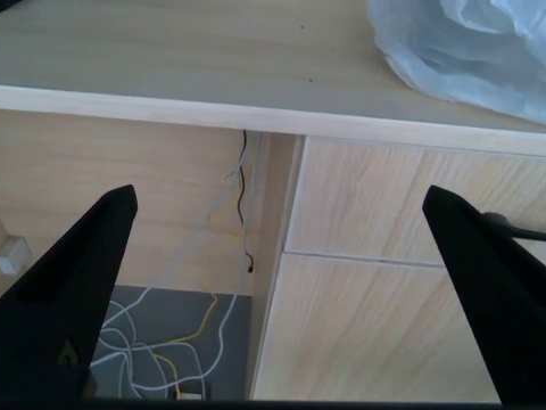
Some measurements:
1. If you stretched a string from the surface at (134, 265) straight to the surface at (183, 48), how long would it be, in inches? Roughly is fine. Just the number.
36
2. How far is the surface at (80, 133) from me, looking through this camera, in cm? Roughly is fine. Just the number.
78
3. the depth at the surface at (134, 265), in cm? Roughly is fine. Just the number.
109
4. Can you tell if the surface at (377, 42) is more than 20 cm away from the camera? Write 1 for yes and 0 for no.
1
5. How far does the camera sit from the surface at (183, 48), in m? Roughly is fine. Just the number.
0.32
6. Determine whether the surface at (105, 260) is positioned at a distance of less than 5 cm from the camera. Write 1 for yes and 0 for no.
0
